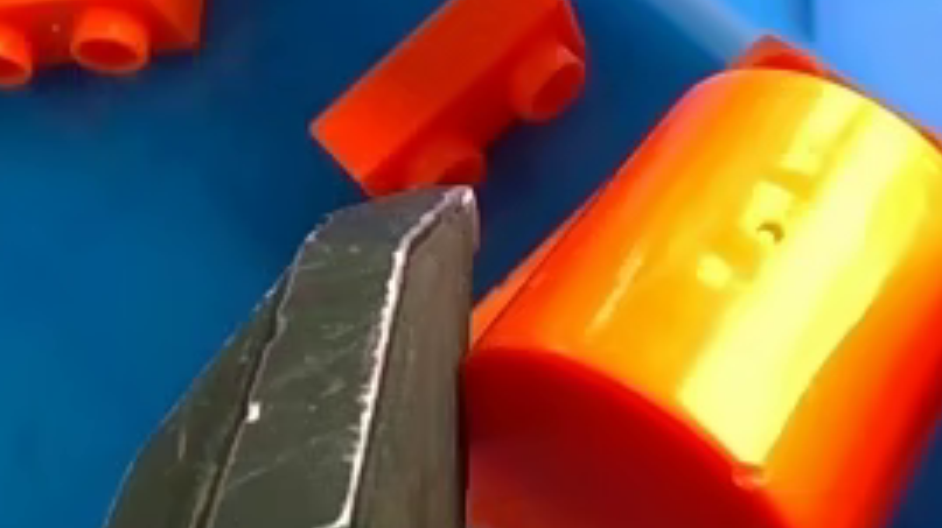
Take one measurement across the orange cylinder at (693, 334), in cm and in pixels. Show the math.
Physical size ~ 3.0 cm
Endpoints: (546, 242), (908, 468)
Size in pixels = sqrt((908 - 546)**2 + (468 - 242)**2) = 427 px
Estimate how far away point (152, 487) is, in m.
0.067
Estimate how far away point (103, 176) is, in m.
0.176
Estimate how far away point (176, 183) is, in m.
0.173
